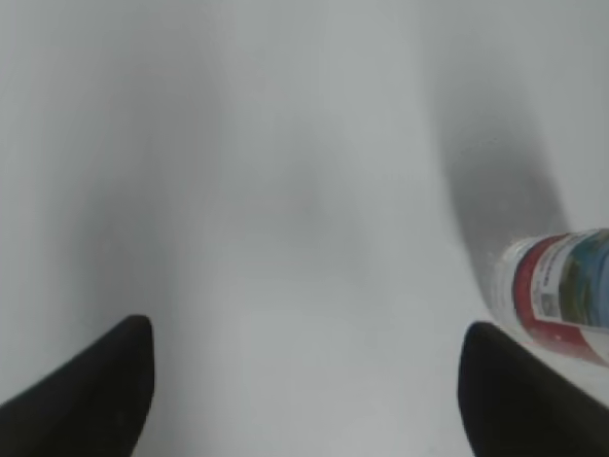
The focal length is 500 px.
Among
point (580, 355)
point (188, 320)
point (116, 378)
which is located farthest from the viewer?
point (188, 320)

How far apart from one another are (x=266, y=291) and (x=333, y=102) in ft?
0.405

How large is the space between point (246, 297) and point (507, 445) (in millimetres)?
209

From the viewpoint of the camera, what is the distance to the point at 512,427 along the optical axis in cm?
9.6

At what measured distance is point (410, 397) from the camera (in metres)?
0.294

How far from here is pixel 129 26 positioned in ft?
1.020

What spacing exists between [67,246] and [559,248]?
26.2 centimetres

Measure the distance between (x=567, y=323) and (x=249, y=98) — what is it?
0.689 feet

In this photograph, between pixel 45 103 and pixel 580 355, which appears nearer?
pixel 580 355

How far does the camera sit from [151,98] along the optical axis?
30.6 centimetres

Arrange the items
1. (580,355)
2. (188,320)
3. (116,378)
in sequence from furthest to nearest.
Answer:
(188,320), (580,355), (116,378)

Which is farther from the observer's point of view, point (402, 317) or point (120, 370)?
point (402, 317)

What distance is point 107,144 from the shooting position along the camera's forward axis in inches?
11.86

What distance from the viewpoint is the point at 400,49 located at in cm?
31.9

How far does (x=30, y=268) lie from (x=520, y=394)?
10.89 inches

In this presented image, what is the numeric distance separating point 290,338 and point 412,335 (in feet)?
0.233

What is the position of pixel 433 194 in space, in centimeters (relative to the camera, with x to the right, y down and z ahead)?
(7.9, -2.1, 31.0)

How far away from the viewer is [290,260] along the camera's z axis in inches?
11.79

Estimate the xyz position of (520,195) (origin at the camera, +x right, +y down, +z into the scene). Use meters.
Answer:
(0.133, -0.021, 0.313)

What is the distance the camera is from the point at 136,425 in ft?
0.365

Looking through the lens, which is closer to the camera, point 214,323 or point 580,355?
point 580,355

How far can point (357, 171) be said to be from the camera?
0.309 metres

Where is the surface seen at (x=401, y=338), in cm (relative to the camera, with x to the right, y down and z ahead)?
(5.7, 6.4, 29.8)
